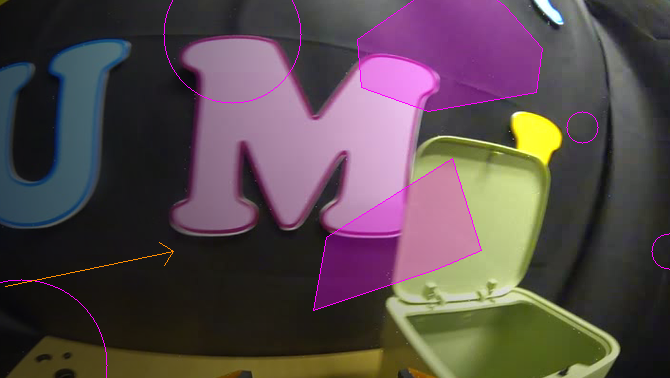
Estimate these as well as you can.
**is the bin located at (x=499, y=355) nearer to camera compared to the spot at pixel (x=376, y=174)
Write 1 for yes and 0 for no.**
1

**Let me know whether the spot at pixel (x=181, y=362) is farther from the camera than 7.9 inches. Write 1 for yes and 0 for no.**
1

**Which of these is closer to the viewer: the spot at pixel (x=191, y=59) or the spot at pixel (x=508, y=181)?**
the spot at pixel (x=508, y=181)

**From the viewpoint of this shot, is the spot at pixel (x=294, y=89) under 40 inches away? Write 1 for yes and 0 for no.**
1

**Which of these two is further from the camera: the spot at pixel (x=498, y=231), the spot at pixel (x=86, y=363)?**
the spot at pixel (x=86, y=363)

